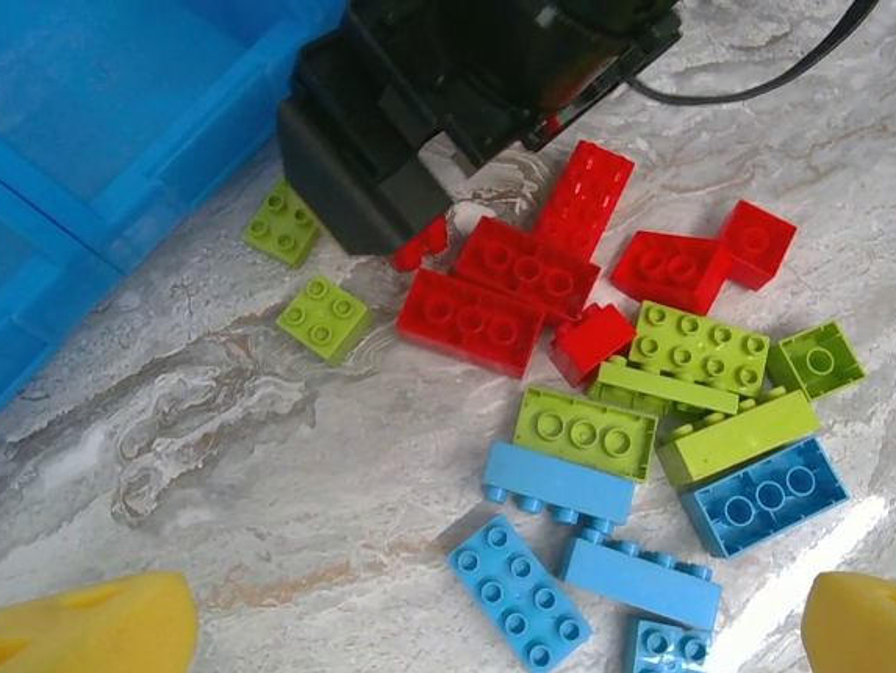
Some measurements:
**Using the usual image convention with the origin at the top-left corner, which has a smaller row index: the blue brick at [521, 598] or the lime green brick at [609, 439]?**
the lime green brick

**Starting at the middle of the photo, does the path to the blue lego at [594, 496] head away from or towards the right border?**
towards

